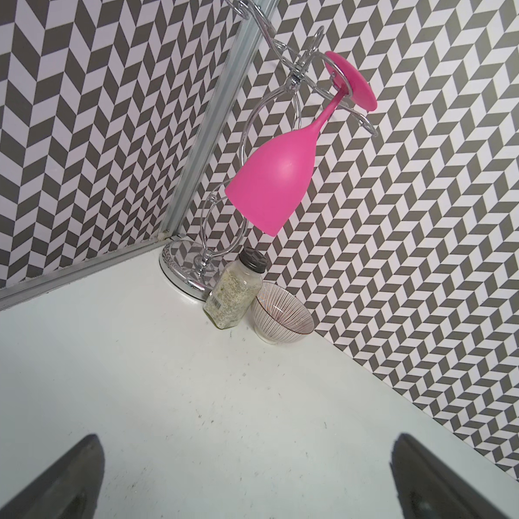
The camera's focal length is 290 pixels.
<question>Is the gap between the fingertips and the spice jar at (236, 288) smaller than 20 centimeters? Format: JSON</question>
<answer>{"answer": false}</answer>
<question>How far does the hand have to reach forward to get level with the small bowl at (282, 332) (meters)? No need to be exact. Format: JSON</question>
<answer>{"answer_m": 0.29}</answer>
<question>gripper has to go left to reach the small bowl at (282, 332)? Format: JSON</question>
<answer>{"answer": false}</answer>
